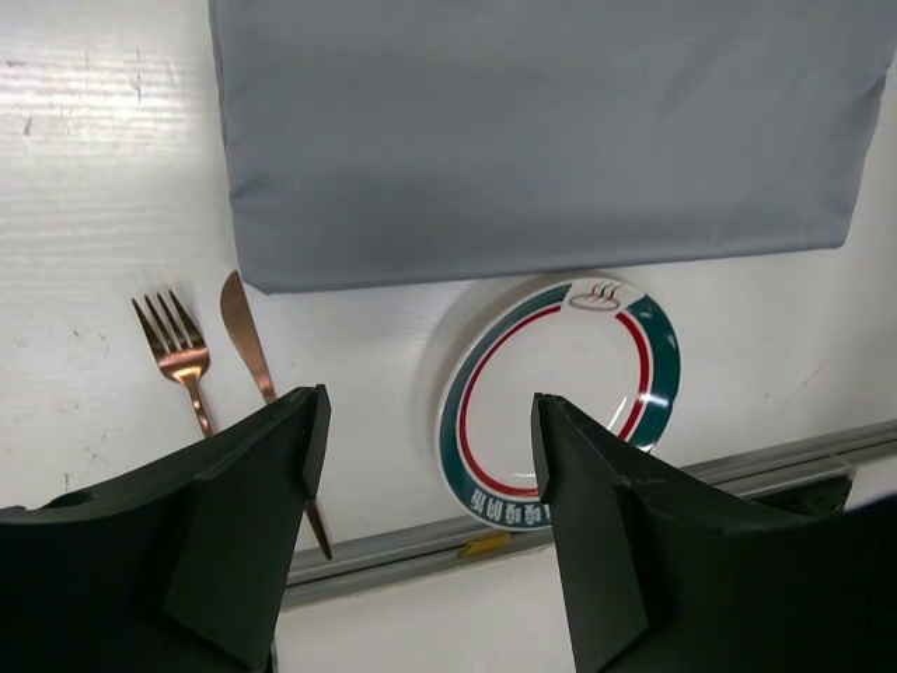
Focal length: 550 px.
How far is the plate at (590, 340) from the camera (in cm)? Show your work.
Physical span ≈ 19.4 cm
Edges: (444, 479), (665, 315)
Span in pixels = √((665 − 444)² + (479 − 315)²) = 275 px
Distance from the camera = focal length × physical span / span in pixels = 550 × 19.4 / 275 = 38.8 cm
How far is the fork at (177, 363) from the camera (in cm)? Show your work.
Physical span ≈ 2.7 cm
Edges: (161, 372), (207, 349)
Span in pixels = √((207 − 161)² + (372 − 349)²) = 51 px
Distance from the camera = focal length × physical span / span in pixels = 550 × 2.7 / 51 = 29.1 cm
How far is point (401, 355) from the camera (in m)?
0.353
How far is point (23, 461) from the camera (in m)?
0.294
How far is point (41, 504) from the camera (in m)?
0.306
